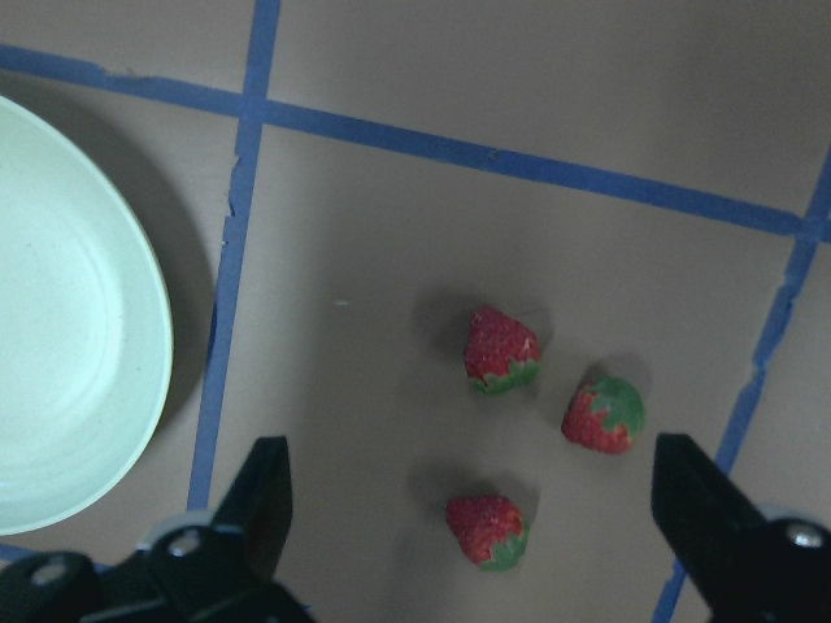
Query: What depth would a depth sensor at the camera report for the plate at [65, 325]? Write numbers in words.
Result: ten inches
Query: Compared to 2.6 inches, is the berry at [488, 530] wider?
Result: nope
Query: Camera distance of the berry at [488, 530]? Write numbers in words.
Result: ten inches
